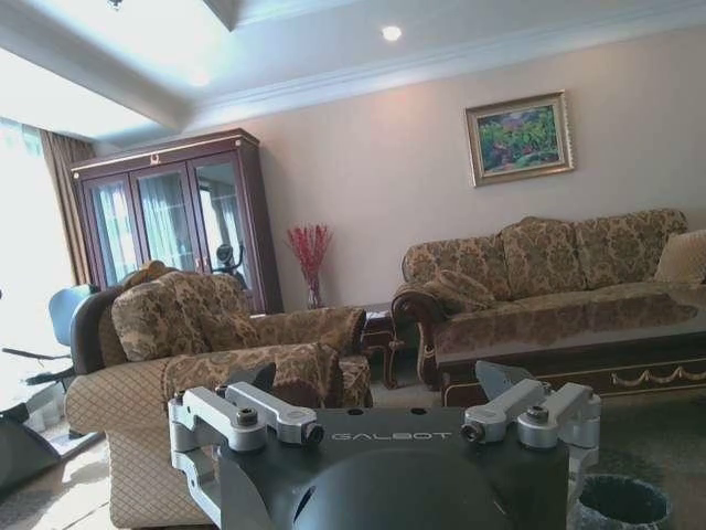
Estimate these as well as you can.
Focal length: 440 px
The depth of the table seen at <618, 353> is 1.52 m.
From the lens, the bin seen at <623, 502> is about 1.13 m away.
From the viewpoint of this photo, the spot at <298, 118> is 3.71 m away.
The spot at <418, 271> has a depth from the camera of 3.33 m.
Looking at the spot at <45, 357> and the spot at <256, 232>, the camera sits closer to the spot at <45, 357>.
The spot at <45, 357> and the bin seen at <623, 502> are 3.20 m apart.
